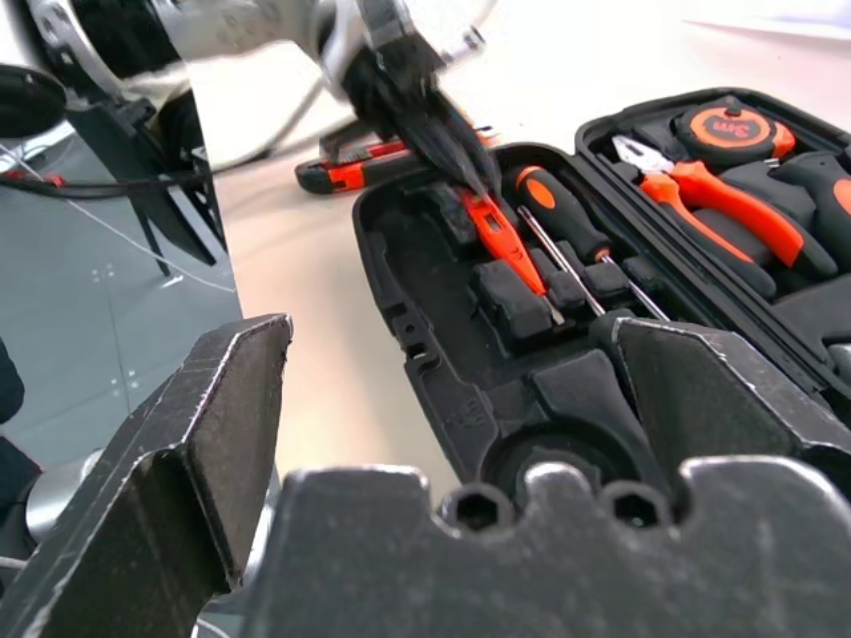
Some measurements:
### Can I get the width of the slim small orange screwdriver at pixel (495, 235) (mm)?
19 millimetres

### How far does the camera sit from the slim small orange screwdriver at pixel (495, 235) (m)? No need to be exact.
0.29 metres

